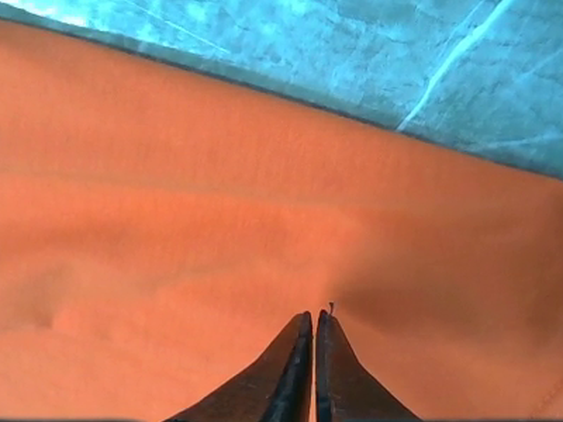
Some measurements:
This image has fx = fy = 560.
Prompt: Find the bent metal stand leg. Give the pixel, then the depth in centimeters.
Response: I can't spot any bent metal stand leg.

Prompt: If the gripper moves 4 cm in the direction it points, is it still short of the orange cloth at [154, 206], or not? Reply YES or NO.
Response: NO

